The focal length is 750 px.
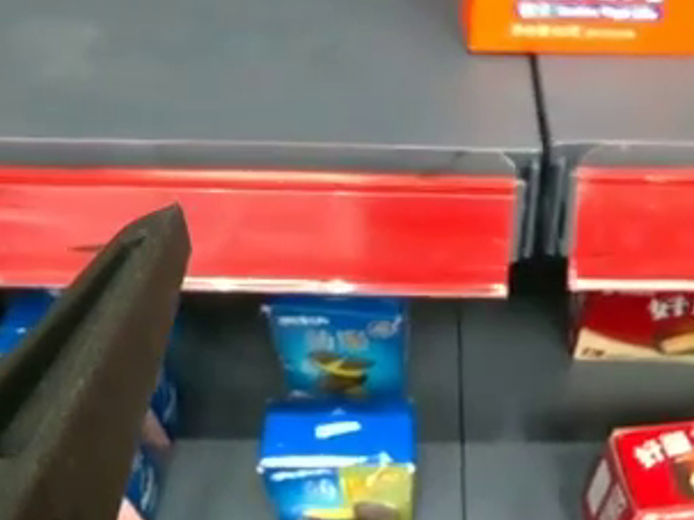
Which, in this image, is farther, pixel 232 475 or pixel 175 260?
pixel 232 475

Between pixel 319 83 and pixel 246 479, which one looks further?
pixel 246 479

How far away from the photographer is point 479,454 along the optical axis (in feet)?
1.91

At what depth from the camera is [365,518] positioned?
0.52m

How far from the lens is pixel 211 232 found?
9.52 inches

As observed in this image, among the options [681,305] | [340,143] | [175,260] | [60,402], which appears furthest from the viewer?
[681,305]

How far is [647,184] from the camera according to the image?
0.22 metres

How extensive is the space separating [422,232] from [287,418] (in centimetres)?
26.7

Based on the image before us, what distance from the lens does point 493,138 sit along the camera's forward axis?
23.3 cm

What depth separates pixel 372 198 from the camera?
9.10 inches

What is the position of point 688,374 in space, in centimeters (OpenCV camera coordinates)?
(28.4, 9.6, 60.5)

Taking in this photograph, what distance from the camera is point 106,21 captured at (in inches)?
11.08

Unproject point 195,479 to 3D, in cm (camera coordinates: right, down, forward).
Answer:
(-11.2, 16.4, 57.9)

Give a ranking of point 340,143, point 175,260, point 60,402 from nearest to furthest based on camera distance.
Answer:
1. point 60,402
2. point 175,260
3. point 340,143

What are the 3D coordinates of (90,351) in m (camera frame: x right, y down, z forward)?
(-0.030, 0.011, 0.092)

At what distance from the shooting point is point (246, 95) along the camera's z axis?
0.25 meters

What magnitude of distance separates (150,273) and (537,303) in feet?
1.90

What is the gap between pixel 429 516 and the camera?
557mm

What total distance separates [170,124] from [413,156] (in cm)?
7.7

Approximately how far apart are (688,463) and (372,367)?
0.23 meters

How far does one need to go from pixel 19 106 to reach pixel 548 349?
1.580 feet

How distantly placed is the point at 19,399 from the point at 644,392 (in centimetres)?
59.0
